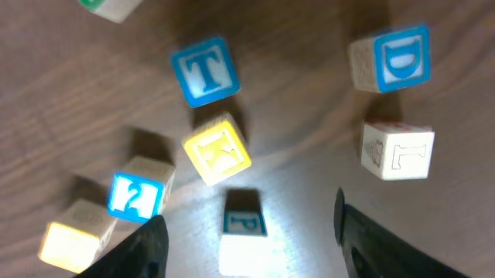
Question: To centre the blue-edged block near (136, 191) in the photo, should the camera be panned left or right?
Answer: left

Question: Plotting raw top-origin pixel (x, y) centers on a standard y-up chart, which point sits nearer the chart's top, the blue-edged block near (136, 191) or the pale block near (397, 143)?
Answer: the blue-edged block

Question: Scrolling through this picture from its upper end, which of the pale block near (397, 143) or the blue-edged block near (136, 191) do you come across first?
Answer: the pale block

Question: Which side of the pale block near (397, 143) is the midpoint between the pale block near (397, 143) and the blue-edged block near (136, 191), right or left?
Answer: left

